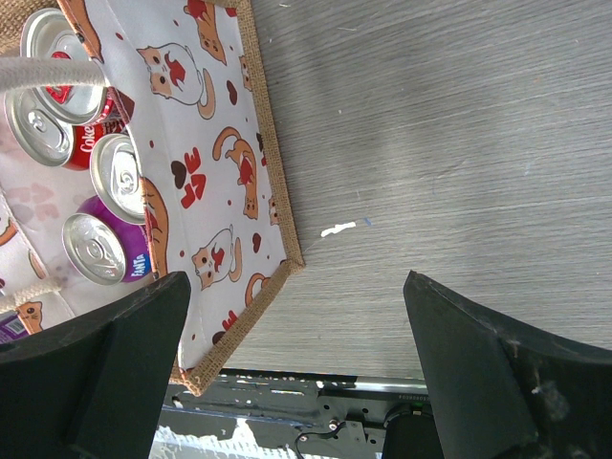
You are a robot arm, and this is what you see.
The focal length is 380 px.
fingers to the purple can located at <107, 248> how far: 15.8 cm.
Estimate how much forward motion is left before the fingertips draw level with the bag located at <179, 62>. 11.4 cm.
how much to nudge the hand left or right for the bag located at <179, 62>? 6.2 cm left.
